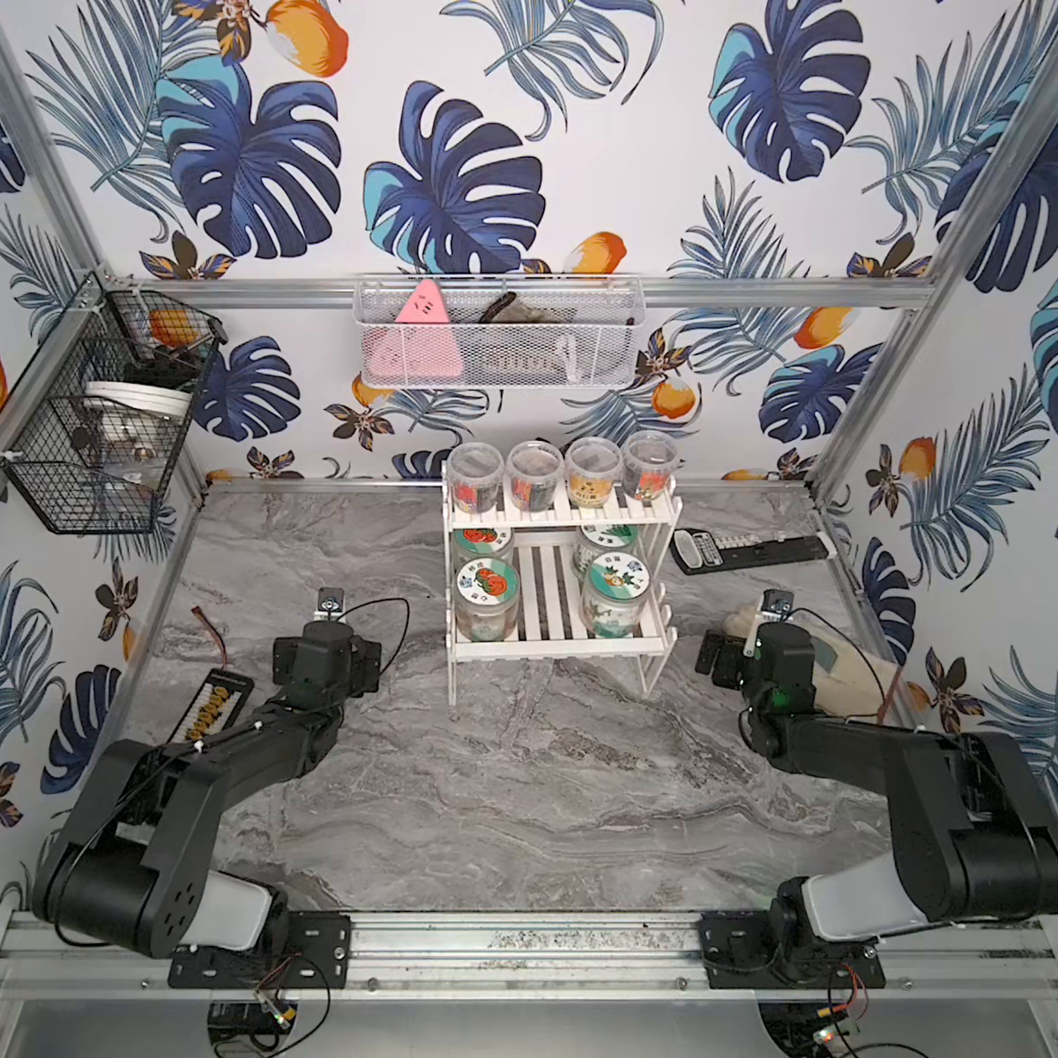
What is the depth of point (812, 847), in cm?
83.6
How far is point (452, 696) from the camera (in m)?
0.943
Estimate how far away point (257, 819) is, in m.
0.858
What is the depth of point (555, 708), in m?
0.961
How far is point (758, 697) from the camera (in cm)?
75.0
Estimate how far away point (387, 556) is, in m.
1.134
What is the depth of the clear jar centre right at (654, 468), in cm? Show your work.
Physical size ≈ 9.5 cm
Opposite edges: (654, 429), (654, 506)
Size in pixels = 506 - 429 = 77 px
Focal length ≈ 660 px
Distance = focal length × physical size / size in pixels = 660 × 9.5 / 77 = 81.4 cm
